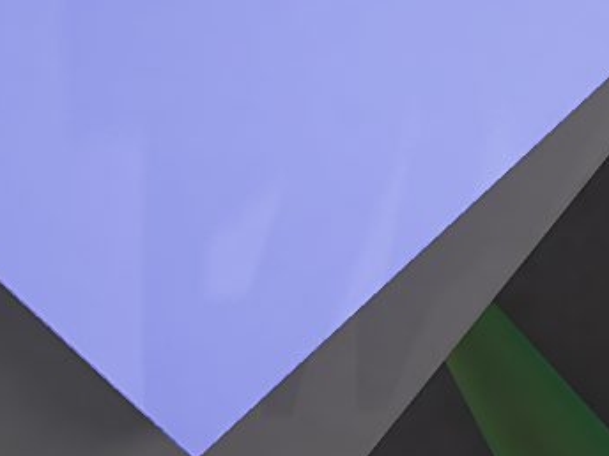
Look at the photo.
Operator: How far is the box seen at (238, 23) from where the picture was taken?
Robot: 0.113 m
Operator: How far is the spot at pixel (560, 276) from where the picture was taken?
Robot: 0.717 m
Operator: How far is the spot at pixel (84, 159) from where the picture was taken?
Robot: 0.118 m
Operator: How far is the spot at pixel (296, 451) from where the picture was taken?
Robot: 0.151 m
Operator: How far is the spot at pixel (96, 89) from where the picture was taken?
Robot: 0.115 m
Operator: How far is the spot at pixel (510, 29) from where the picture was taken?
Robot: 0.113 m
